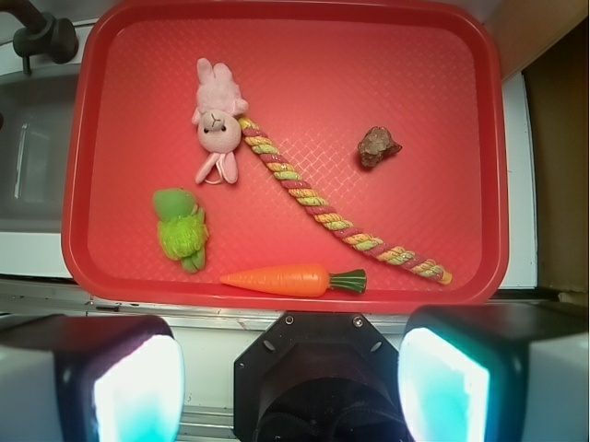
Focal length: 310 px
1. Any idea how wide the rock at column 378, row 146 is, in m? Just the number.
0.032
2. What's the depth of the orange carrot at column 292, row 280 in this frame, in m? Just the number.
0.263
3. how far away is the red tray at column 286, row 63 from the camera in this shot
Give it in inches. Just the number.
11.8
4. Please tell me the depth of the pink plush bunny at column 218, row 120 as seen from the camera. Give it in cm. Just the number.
27.0
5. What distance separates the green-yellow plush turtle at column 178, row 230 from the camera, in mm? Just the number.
266
